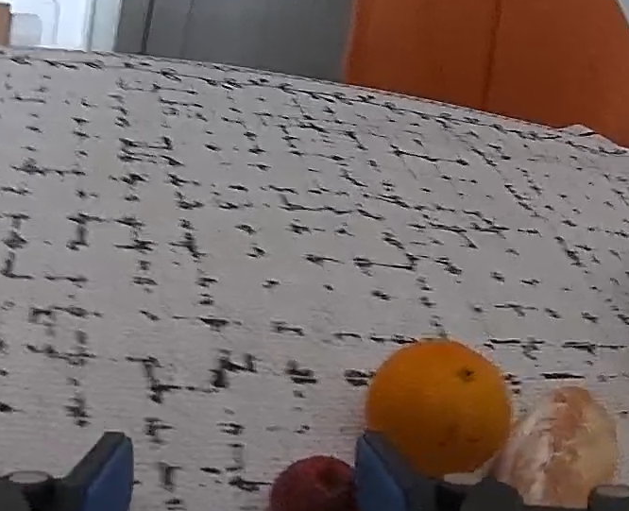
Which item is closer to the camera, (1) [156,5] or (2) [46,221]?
(2) [46,221]

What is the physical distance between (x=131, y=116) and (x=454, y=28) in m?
0.51

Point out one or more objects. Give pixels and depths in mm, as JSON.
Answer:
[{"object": "small dark red fruit", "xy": [314, 505], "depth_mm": 159}, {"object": "orange chair", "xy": [501, 19], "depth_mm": 806}]

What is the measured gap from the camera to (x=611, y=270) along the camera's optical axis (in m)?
0.35

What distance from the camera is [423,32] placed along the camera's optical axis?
709mm

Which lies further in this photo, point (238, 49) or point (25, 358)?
point (238, 49)

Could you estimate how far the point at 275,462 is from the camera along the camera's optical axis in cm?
18.6

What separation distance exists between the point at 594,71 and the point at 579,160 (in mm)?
411

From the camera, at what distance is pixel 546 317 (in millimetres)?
290

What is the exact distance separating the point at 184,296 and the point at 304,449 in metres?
0.07

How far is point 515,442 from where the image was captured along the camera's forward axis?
7.77 inches

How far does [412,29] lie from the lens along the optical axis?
695mm

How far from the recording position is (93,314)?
210 mm

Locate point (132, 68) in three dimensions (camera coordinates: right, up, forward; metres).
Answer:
(-0.112, 0.118, 0.418)

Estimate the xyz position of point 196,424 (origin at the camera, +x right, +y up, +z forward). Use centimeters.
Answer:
(-3.2, -4.7, 18.8)

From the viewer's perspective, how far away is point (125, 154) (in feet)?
1.03

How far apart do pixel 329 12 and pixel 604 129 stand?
999 millimetres

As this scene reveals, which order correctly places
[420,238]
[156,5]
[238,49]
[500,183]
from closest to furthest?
[420,238]
[500,183]
[156,5]
[238,49]
